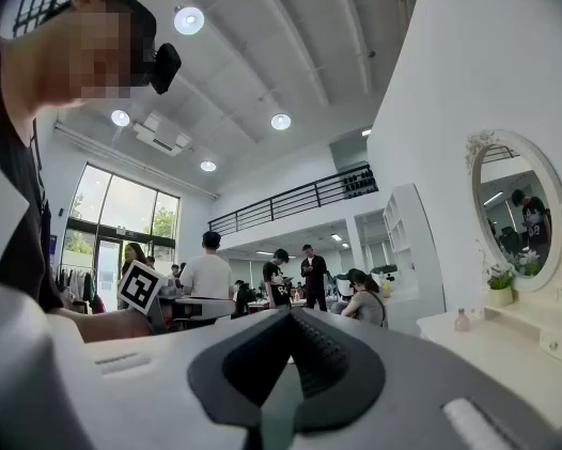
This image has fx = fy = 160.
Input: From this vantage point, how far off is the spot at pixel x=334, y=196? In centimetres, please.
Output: 440 cm
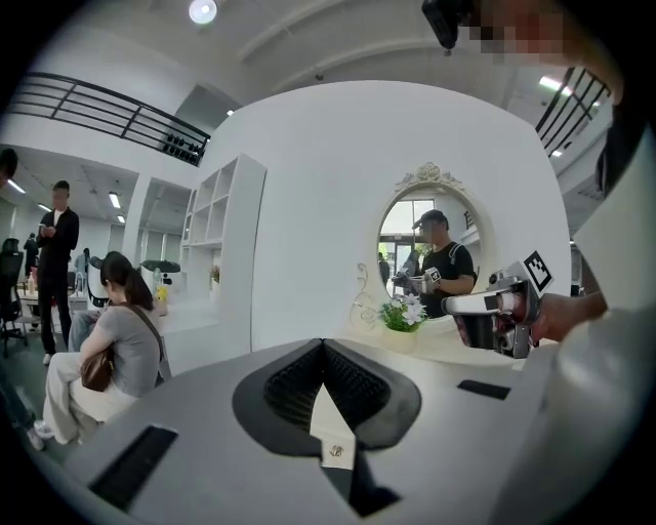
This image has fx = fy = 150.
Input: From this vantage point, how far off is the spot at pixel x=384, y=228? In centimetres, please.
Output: 66 cm
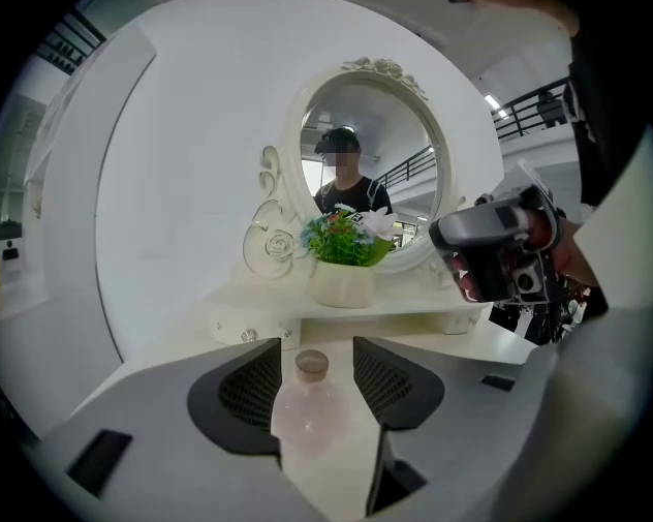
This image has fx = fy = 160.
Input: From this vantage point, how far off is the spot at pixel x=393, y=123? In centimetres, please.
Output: 37 cm
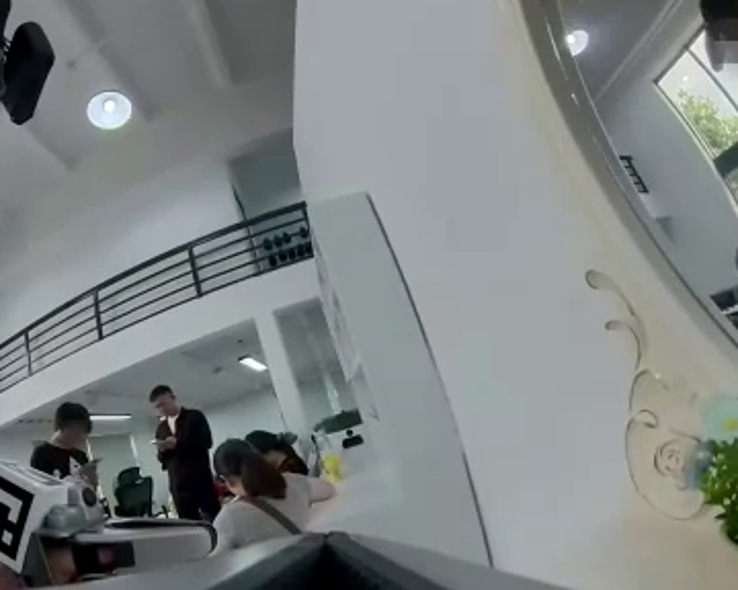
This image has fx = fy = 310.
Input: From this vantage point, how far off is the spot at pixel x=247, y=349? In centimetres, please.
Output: 444 cm
